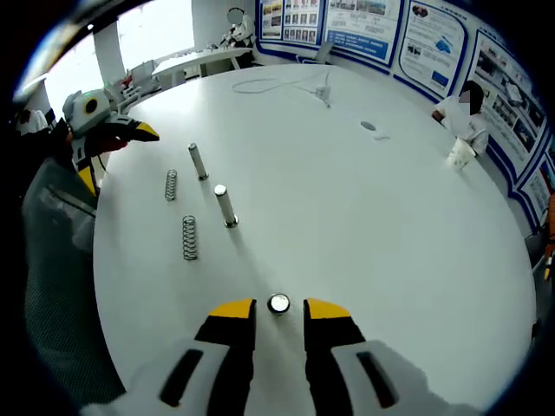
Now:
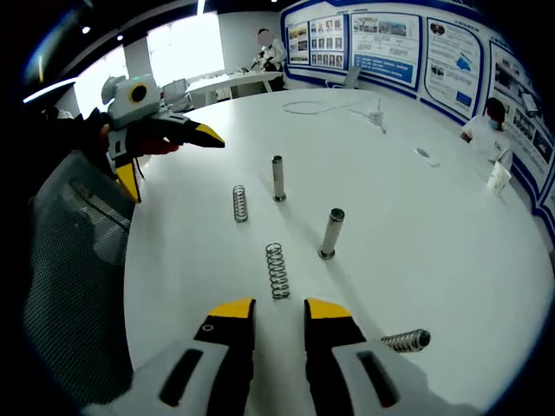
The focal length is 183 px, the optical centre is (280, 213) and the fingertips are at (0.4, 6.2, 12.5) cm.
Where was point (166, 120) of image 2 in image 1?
[114, 123]
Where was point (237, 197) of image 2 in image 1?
[170, 180]
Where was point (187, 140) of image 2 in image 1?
[133, 137]
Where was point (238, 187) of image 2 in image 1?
[172, 171]
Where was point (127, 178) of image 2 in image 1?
[87, 178]
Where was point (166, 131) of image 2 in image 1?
[117, 131]
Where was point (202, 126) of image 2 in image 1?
[142, 125]
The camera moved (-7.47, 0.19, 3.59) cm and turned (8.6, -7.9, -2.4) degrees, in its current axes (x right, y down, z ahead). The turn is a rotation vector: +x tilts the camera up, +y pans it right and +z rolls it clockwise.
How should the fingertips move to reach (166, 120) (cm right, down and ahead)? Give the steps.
Same point in image 1: (114, 123)
Lens distortion: too large to triangulate
Depth by eye ≈ 18.8 cm
Right of the camera ≈ -15.5 cm
Down from the camera ≈ -12.6 cm
From the fingertips = (right, down, depth) - fingertips = (-15.5, -12.6, 18.8) - (0.4, 6.2, 12.5) = (-15.9, -18.8, 6.3) cm
Between the fingers? no
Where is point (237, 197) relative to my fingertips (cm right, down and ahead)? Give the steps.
Same point in image 1: (170, 180)
Lens distortion: too large to triangulate
Depth by eye ≈ 23.2 cm
Right of the camera ≈ -5.7 cm
Down from the camera ≈ -2.2 cm
From the fingertips = (right, down, depth) - fingertips = (-5.7, -2.2, 23.2) - (0.4, 6.2, 12.5) = (-6.1, -8.4, 10.7) cm
Between the fingers? no
